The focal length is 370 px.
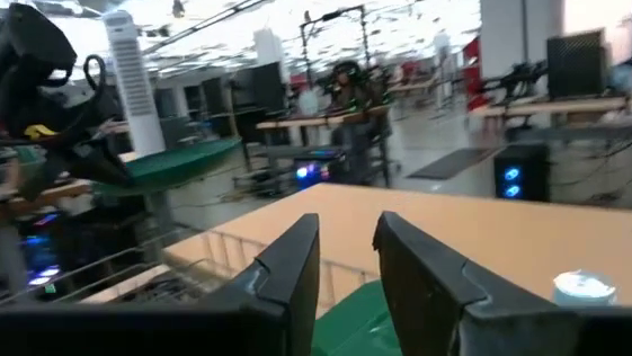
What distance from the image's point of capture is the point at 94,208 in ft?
8.631

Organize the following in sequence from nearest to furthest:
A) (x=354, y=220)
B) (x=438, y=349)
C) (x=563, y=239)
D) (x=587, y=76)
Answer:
(x=438, y=349) < (x=563, y=239) < (x=354, y=220) < (x=587, y=76)

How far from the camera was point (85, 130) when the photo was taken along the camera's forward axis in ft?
1.450

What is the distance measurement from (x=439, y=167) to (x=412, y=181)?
569mm

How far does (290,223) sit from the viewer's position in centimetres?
118.6

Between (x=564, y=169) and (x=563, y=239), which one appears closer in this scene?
(x=563, y=239)

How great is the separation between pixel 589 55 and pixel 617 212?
6.238 ft

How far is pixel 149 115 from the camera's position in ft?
7.295

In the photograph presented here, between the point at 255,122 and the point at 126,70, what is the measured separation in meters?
2.204

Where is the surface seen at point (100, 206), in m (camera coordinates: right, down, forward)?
(-1.581, 0.210, 2.661)

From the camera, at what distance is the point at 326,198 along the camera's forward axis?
1.402 metres

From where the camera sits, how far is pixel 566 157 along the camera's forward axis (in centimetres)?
298.3

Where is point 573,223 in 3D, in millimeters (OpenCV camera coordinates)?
(644, 114, 908)

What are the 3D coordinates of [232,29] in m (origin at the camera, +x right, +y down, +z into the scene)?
(-1.151, -2.045, 4.979)

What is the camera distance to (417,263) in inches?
2.98

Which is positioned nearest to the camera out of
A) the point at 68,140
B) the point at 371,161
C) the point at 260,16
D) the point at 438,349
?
the point at 438,349

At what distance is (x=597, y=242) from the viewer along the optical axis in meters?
0.802

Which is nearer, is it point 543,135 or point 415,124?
point 543,135

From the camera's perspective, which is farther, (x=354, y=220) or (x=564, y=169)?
(x=564, y=169)

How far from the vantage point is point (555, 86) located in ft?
8.120

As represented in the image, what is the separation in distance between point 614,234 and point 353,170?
2657mm

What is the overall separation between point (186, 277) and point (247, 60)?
4.658 metres

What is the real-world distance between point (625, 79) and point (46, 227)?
3940mm
